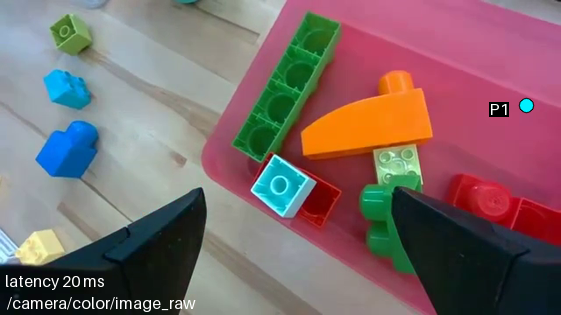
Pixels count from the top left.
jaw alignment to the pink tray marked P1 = Right 0.183 m; up 0.016 m.
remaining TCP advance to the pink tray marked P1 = 0.125 m.
